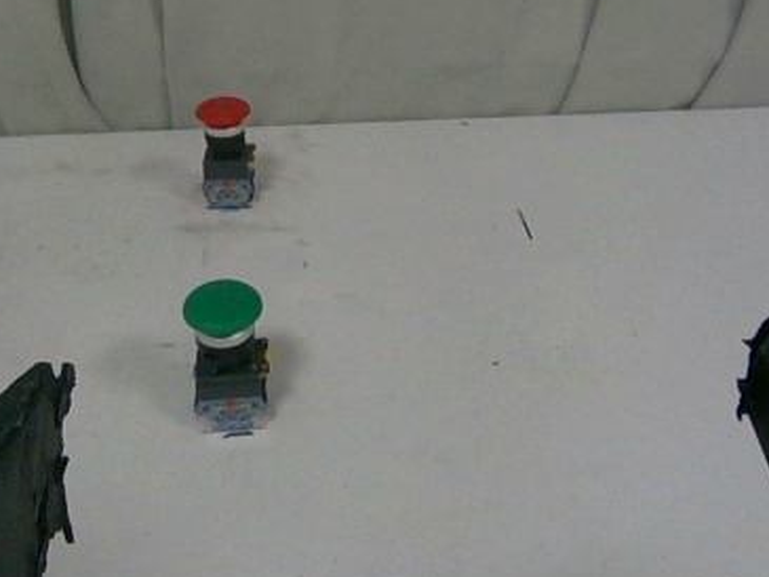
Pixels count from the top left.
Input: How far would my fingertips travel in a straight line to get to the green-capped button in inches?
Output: 11.8 inches
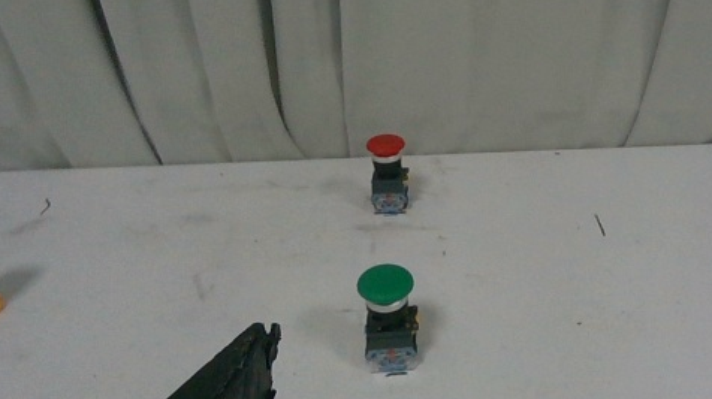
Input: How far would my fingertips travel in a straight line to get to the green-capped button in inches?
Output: 11.9 inches
